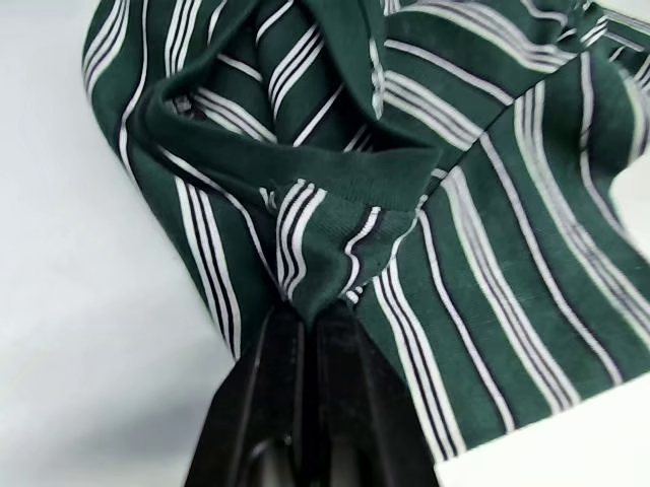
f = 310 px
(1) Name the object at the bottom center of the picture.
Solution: Black gripper fingers
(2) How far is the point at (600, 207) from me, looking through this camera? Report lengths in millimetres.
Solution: 126 millimeters.
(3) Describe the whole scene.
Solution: A dark green garment or cloth with white and black stripes lies bunched up on a plain white surface. Black gripper fingers reach in from the bottom edge and pinch a fold of the fabric near the middle of the picture.
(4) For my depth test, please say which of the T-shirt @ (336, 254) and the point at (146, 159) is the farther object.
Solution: The point at (146, 159).
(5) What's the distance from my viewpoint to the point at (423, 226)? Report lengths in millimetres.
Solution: 118 millimeters.
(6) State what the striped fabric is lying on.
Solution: The striped fabric is lying on a plain white surface.
